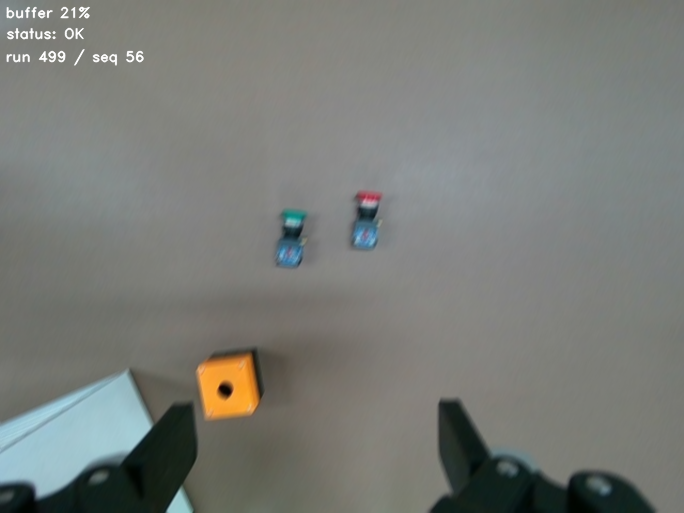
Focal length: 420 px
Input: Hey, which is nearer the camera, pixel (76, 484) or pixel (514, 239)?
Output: It's pixel (76, 484).
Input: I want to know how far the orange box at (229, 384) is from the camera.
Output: It's 592 mm away.
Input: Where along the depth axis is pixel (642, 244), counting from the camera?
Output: Roughly 613 mm.
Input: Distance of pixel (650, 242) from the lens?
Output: I'd estimate 612 mm.
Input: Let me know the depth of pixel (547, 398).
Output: Estimated at 641 mm.
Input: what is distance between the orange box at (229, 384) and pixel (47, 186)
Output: It's about 421 mm.
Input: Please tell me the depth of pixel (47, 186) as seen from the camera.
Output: It's roughly 640 mm from the lens.
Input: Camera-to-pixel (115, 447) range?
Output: 564 mm or so.
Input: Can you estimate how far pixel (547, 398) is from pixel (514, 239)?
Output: Approximately 255 mm.
